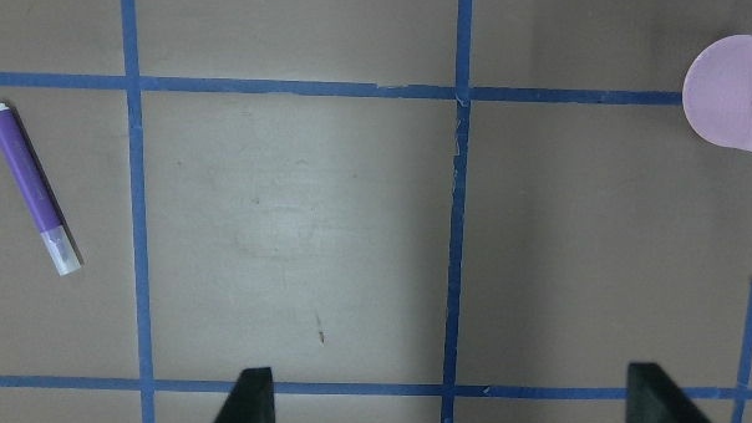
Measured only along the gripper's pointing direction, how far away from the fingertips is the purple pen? Around 26.1cm forward.
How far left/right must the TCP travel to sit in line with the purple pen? It's 29.6cm left.
